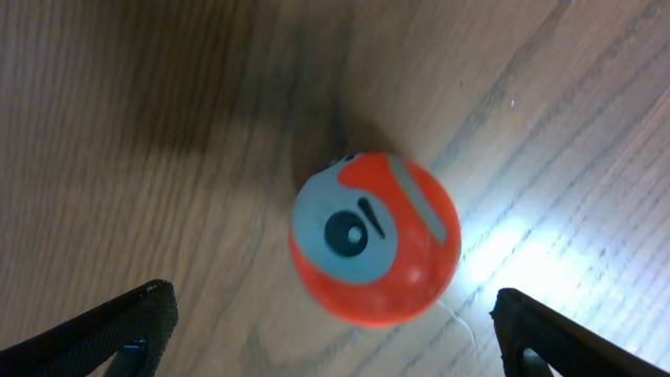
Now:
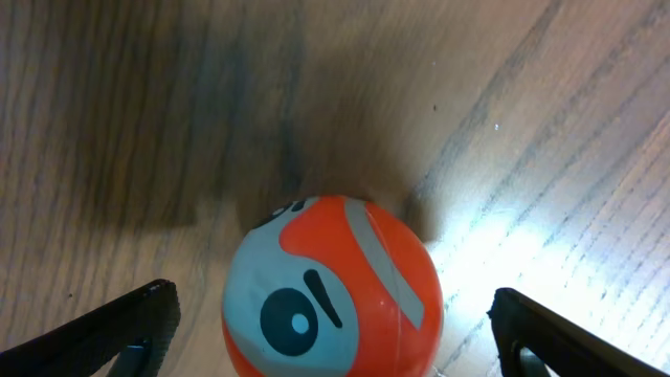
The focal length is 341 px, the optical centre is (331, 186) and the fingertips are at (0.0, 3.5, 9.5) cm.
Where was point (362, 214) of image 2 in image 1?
[400, 163]
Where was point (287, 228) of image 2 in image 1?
[343, 171]
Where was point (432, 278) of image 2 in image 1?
[454, 215]
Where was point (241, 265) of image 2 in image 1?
[306, 198]
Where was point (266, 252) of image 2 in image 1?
[327, 187]
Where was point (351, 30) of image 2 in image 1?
[393, 19]
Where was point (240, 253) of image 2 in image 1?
[305, 190]
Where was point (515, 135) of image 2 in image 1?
[529, 110]
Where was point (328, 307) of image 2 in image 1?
[375, 224]
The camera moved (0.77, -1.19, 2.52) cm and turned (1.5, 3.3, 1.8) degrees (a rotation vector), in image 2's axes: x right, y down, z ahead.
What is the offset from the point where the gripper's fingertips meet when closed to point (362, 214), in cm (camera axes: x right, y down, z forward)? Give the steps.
Match in image 1: (400, 163)
Lens distortion: small
With the camera's turn undone = (400, 163) rotated by (-1.5, -3.3, -1.8) degrees = (379, 170)
Disparity in y = 170 − 214 = -44 px
Pixels from centre = 170 − 186 = -16 px
Depth = (focal length × move down − pixels from centre × move ahead) ÷ disparity = (341 × (-1.19) − (-16) × 2.52) ÷ (-44) = (-405.79 − (-40.32)) ÷ (-44) = -365.47 ÷ (-44) = 8.3 cm
Right of the camera = (x − centre x) × depth ÷ focal length = (362 − 331) × 8.3 ÷ 341 = 0.8 cm
Down from the camera = (y − centre y) × depth ÷ focal length = (214 − 186) × 8.3 ÷ 341 = 0.7 cm
From the fingertips = (right, down, depth) − fingertips = (0.8, 0.7, 8.3) − (0.0, 3.5, 9.5) = (0.8, -2.8, -1.2) cm
Would closing now pinch that exact spot? no
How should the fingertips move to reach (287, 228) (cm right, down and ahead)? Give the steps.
Match in image 1: (343, 171)
Lens distortion: small
With the camera's turn undone = (343, 171) rotated by (-1.5, -3.3, -1.8) degrees = (323, 180)
Disparity in y = 180 − 228 = -48 px
Pixels from centre = 180 − 186 = -6 px
Depth = (focal length × move down − pixels from centre × move ahead) ÷ disparity = (341 × (-1.19) − (-6) × 2.52) ÷ (-48) = (-405.79 − (-15.12)) ÷ (-48) = -390.67 ÷ (-48) = 8.1 cm
Right of the camera = (x − centre x) × depth ÷ focal length = (287 − 331) × 8.1 ÷ 341 = -1.0 cm
Down from the camera = (y − centre y) × depth ÷ focal length = (228 − 186) × 8.1 ÷ 341 = 1.0 cm
From the fingertips = (right, down, depth) − fingertips = (-1.0, 1.0, 8.1) − (0.0, 3.5, 9.5) = (-1.0, -2.5, -1.4) cm
Would closing now pinch that exact spot? no
